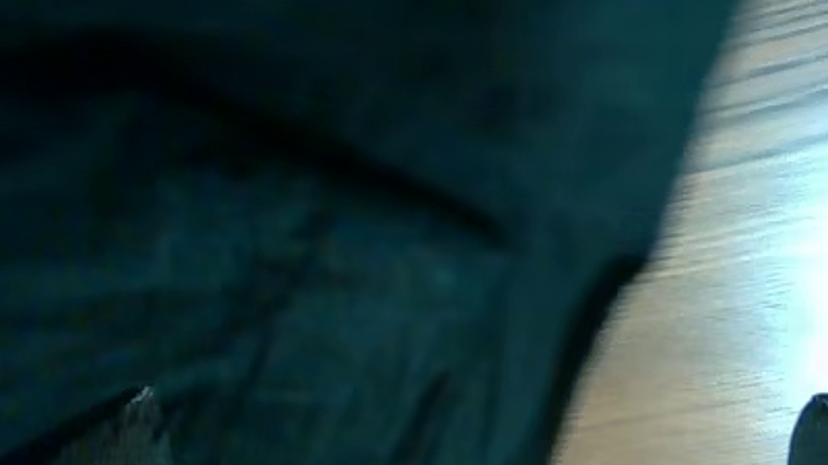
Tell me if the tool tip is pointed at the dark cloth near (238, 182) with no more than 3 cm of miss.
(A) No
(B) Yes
(A)
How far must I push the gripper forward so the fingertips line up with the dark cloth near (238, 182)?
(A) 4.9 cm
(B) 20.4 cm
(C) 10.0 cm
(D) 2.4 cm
(C)
